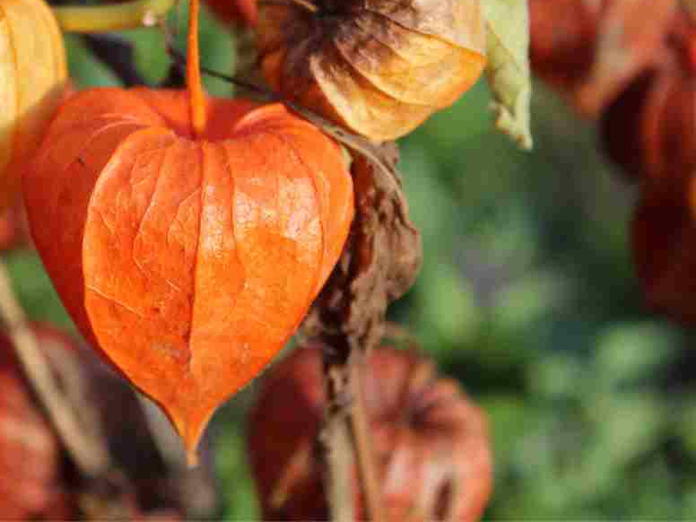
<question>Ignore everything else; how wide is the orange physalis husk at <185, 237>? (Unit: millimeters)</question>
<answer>46 mm</answer>
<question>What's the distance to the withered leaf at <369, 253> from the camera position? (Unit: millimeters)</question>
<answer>299 mm</answer>
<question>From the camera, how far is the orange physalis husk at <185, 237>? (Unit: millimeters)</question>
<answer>271 mm</answer>
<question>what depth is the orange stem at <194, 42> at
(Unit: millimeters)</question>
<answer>278 mm</answer>
